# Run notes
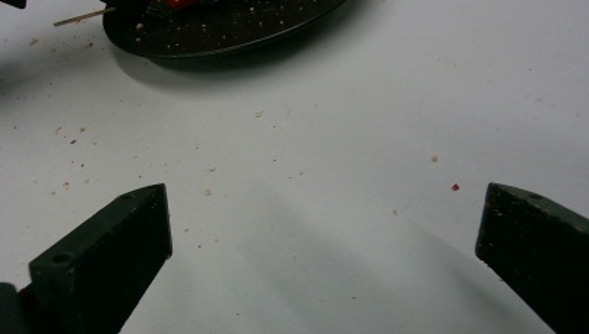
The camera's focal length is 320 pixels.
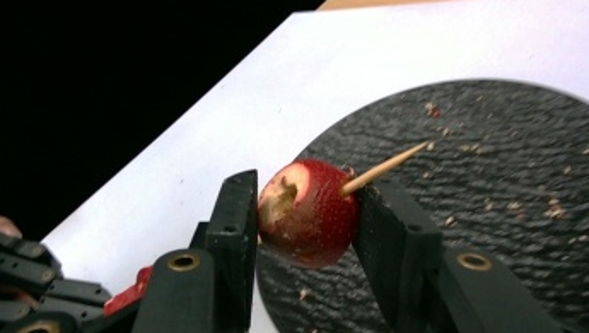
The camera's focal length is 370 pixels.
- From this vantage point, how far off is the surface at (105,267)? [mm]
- 363 mm.
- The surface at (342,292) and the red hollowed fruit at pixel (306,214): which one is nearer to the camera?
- The red hollowed fruit at pixel (306,214).
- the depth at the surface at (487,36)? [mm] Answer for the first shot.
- 176 mm.
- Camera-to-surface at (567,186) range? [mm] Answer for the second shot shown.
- 185 mm.
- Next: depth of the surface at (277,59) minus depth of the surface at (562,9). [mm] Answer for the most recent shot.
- 204 mm.
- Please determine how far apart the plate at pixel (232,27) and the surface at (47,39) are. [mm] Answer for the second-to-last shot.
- 195 mm.
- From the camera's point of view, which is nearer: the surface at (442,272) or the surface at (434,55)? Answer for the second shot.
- The surface at (442,272).
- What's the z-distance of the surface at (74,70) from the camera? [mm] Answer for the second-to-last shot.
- 241 mm.
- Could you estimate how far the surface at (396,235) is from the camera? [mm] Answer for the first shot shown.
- 121 mm.
